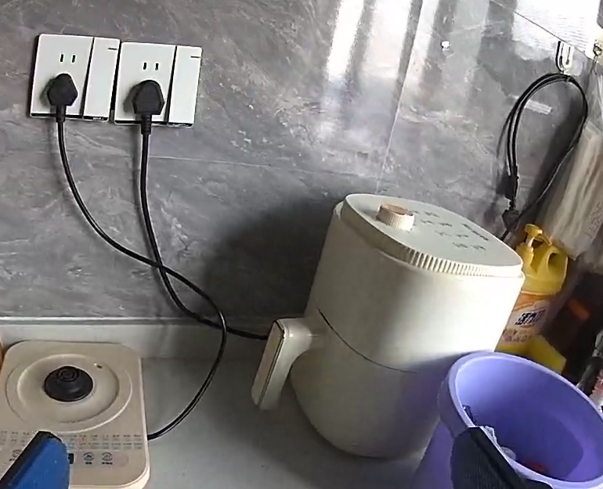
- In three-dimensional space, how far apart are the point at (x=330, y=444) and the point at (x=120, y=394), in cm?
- Around 24.9 cm
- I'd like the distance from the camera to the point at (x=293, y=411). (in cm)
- Around 57.0 cm
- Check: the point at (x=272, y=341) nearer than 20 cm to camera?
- No
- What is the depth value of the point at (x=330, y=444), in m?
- Around 0.529 m
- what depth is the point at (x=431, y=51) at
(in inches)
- Around 23.1 in
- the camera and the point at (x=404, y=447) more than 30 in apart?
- No
